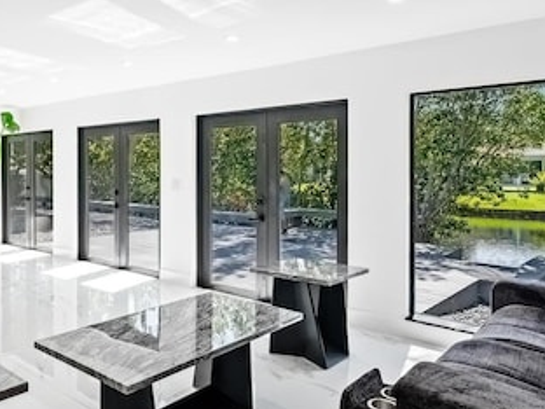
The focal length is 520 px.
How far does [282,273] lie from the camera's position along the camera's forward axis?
12.3ft

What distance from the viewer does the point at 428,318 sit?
4.54 meters

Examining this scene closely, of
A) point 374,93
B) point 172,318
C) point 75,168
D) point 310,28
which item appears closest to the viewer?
point 172,318

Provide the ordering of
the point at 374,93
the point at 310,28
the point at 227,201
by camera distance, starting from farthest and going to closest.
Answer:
1. the point at 227,201
2. the point at 374,93
3. the point at 310,28

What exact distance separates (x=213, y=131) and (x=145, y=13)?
256 centimetres

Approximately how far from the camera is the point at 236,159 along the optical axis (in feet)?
18.2

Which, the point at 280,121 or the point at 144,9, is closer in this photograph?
the point at 144,9

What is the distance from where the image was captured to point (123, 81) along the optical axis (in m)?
5.56

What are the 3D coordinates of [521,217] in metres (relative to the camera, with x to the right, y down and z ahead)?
(1.78, 0.07, 4.28)

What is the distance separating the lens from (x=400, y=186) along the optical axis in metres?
4.49

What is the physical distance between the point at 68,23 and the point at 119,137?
11.1ft

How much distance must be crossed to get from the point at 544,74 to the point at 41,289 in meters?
4.98

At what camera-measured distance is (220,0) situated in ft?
10.0

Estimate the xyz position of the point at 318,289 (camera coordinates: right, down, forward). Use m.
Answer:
(0.31, 0.61, 4.00)

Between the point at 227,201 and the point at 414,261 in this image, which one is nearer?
the point at 414,261

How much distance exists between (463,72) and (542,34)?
20.8 inches

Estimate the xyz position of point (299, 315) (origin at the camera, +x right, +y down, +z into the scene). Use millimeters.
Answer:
(123, 590, 2953)

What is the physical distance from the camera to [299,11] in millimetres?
3347

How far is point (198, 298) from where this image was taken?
10.5ft

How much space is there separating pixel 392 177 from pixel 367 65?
3.15ft

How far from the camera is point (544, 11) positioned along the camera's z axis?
12.1ft

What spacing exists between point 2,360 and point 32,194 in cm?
490

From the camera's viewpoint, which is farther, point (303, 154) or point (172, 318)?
point (303, 154)
